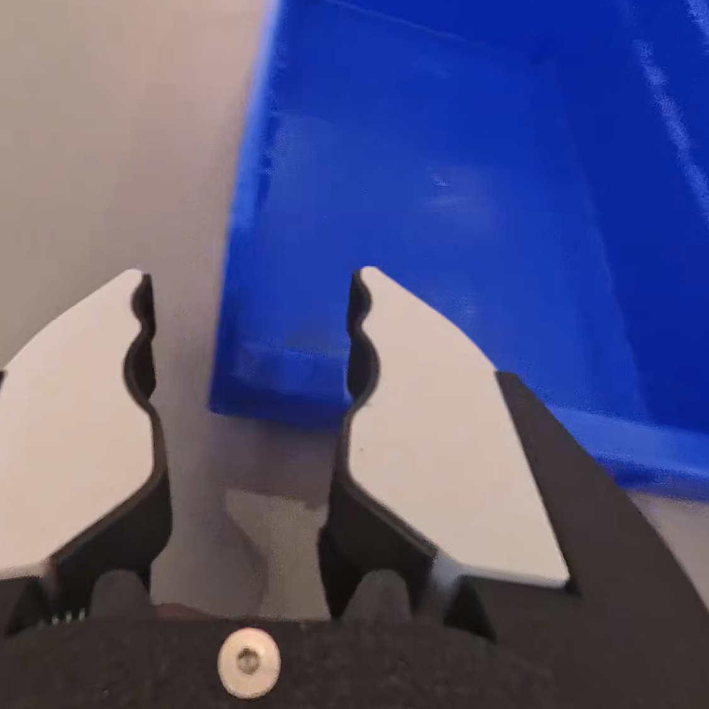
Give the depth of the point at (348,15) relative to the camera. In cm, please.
approximately 30.3 cm
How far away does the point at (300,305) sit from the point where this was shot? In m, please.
approximately 0.210 m
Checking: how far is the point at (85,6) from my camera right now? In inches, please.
approximately 9.1 in
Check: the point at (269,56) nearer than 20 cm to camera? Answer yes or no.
yes
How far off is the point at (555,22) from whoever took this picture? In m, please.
approximately 0.324 m
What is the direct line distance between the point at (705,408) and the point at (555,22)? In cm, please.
approximately 24.3 cm
